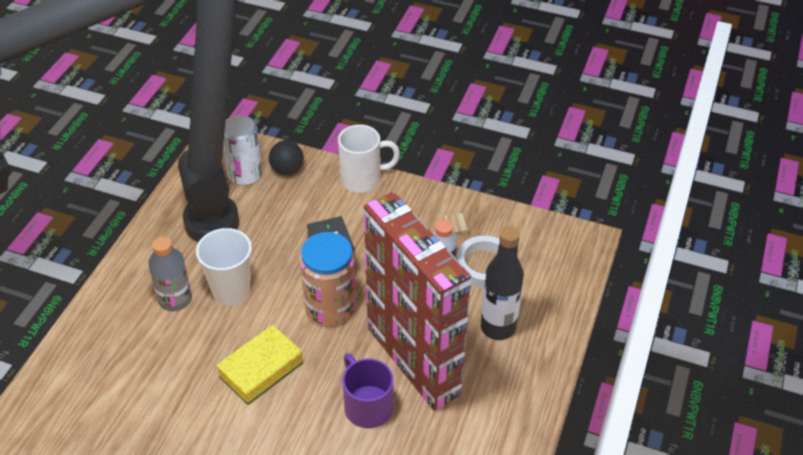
> Say the depth of the jar @ column 328, row 279. [m] Just the number.
1.62
> Say the depth of the bottle @ column 169, row 276. [m] Just the number.
1.66
> Say the depth of the box @ column 416, row 299. [m] Just the number.
1.47
> Say the depth of the point at column 149, row 46. [m] Just the number.
3.47
> Say the depth of the mug @ column 367, row 386. [m] Just the number.
1.63
> Say the depth of the point at column 328, row 346. [m] Just the number.
1.68
> The point at column 195, row 6 vs the point at column 165, row 151: is the first one nearer the camera? Answer yes or no.
no
